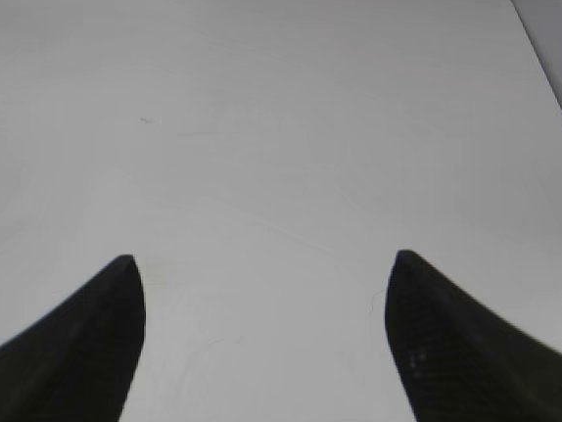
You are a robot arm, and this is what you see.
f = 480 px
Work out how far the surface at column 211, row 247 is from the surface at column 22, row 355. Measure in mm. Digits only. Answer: 290
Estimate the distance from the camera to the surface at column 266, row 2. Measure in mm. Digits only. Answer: 562
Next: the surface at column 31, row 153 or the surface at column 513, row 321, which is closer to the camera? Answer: surface at column 513, row 321
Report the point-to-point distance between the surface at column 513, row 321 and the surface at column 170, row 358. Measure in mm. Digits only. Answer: 236
